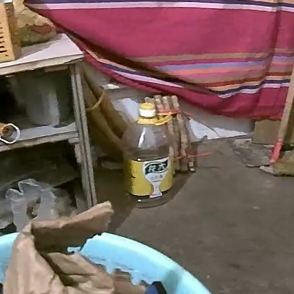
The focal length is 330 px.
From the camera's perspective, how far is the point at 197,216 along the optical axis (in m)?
1.04

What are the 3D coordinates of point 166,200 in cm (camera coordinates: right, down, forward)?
(6.8, 18.0, 109.8)

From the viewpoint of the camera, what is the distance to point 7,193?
843 mm

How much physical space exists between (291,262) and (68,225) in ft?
3.04

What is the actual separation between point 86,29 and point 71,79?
0.32m

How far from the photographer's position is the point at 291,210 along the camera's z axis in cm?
107.2

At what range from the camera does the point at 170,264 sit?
219mm

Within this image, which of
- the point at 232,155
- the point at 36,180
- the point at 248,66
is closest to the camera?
the point at 36,180

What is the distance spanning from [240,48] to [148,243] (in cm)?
79.6

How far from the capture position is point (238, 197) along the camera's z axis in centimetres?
113.1

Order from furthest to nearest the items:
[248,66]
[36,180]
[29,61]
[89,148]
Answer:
[248,66], [36,180], [89,148], [29,61]

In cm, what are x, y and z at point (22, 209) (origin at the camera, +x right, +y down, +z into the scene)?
(-34.8, 17.4, 85.7)

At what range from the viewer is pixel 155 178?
102.0 centimetres

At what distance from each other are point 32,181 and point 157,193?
1.329 ft

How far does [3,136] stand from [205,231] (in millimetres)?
670

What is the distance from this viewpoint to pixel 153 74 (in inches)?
45.59

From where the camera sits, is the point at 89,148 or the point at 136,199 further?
the point at 136,199

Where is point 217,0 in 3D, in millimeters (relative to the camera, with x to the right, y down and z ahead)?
(270, -524, 1067)

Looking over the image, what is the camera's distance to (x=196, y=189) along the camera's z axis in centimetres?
116.6

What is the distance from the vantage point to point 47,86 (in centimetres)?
72.0

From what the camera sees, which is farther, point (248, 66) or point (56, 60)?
point (248, 66)

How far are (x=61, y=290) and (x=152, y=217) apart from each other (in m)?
0.95

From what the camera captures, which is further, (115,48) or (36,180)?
(115,48)
